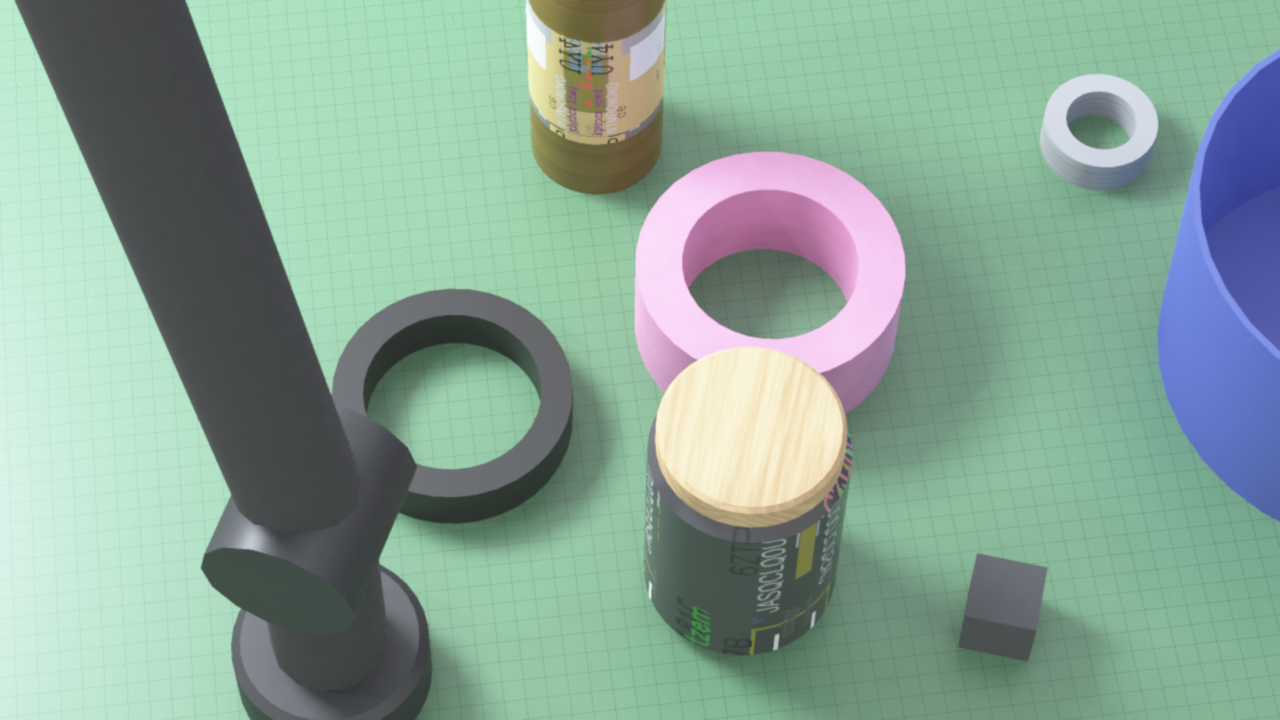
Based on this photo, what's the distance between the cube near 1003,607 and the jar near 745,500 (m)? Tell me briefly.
Approximately 0.15 metres.
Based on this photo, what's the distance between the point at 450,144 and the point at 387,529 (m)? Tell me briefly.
Approximately 0.31 metres.
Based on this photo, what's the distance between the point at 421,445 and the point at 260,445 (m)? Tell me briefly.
Approximately 0.27 metres.
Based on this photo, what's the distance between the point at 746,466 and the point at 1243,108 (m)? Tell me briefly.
Approximately 0.29 metres.
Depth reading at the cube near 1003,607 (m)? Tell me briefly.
It's roughly 1.31 metres from the lens.
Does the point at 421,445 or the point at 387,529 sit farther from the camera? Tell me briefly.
The more distant is the point at 421,445.
